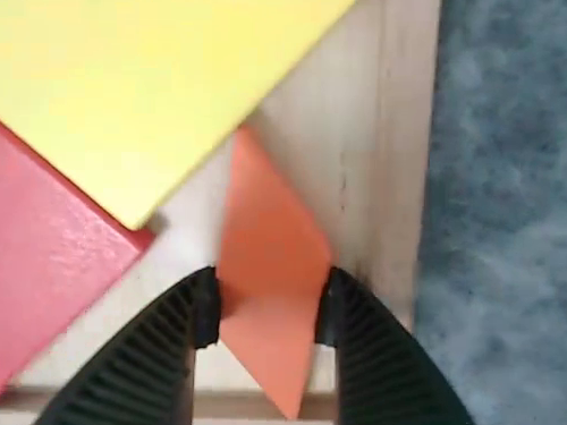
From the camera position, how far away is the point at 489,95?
0.111m

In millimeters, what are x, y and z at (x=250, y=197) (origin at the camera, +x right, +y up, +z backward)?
(-7, 3, -114)

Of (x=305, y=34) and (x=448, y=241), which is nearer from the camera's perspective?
(x=305, y=34)

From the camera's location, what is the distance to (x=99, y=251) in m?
0.119

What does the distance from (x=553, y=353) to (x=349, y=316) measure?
0.208 feet

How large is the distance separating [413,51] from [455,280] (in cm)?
5.9

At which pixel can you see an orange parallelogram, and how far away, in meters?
(272,240), 0.117 meters

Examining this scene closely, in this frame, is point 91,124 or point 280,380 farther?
point 280,380

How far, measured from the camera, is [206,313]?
0.109 metres

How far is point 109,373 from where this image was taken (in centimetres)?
9.0

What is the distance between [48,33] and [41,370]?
0.299ft

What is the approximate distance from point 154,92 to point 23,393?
0.316ft

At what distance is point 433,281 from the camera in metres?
0.129

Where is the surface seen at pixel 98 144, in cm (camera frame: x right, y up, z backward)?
(-4.0, 1.5, -11.1)

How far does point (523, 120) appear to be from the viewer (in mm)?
112

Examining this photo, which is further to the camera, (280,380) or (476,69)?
(280,380)

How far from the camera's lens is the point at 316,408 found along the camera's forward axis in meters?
0.140

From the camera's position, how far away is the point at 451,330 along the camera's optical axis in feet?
0.439
